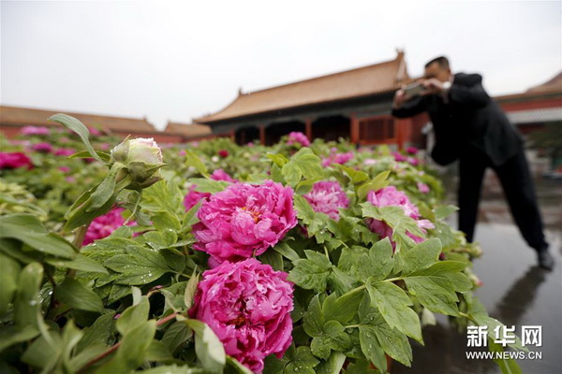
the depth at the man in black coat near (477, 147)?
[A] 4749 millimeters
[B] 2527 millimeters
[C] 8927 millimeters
B
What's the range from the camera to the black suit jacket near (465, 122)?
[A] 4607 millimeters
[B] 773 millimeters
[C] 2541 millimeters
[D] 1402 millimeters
C
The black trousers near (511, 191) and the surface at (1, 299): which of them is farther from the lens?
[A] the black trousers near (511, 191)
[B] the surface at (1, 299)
A
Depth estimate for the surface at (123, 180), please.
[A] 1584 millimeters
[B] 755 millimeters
B
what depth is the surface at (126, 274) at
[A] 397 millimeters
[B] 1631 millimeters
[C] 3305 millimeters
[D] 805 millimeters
D
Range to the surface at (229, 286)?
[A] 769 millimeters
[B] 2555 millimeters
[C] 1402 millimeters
A
